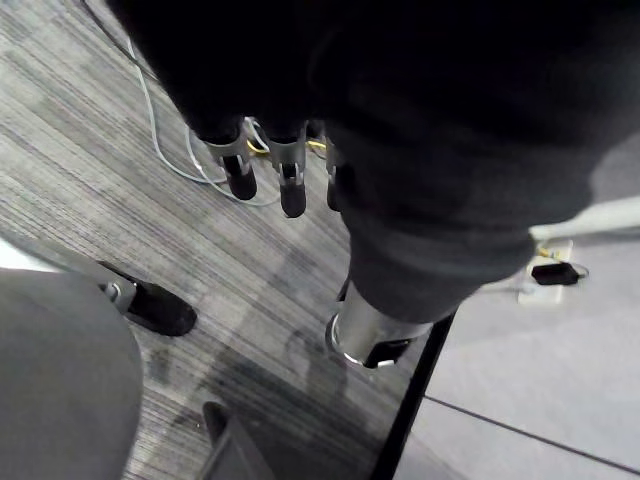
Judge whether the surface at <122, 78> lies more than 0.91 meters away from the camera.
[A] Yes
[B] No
B
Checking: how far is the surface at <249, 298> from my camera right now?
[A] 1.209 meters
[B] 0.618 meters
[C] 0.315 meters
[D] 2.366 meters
B
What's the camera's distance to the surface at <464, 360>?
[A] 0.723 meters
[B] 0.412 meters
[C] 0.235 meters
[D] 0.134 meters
A
